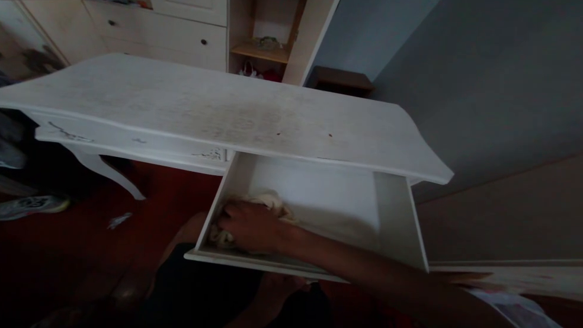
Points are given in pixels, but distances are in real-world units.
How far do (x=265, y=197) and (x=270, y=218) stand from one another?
0.264ft

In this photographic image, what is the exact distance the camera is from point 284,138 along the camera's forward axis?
15.57 inches

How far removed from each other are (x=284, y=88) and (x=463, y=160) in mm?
823

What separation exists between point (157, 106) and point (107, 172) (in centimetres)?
46.6

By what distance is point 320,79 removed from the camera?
157.7 centimetres

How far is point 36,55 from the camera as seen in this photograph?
1.111 m

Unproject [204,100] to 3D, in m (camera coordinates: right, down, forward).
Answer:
(-0.217, -0.210, 0.420)

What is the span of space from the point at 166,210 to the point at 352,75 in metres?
2.020

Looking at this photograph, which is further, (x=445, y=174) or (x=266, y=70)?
(x=266, y=70)

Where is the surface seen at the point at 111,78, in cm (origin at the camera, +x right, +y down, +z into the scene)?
(-45.4, -28.6, 38.4)

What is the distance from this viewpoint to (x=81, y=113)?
31.0 cm

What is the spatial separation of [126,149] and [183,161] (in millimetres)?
144

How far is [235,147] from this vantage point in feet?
1.140

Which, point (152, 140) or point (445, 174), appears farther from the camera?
point (445, 174)

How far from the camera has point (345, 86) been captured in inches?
62.99

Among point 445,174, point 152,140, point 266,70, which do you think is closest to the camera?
point 152,140

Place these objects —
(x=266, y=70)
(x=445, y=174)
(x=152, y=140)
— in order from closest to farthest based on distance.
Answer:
(x=152, y=140), (x=445, y=174), (x=266, y=70)

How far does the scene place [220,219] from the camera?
0.326 metres

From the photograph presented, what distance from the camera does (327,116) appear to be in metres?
0.494

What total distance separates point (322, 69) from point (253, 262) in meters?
1.955

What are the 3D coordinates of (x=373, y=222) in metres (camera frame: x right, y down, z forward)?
(0.182, 0.175, 0.469)

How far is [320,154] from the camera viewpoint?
0.393 m
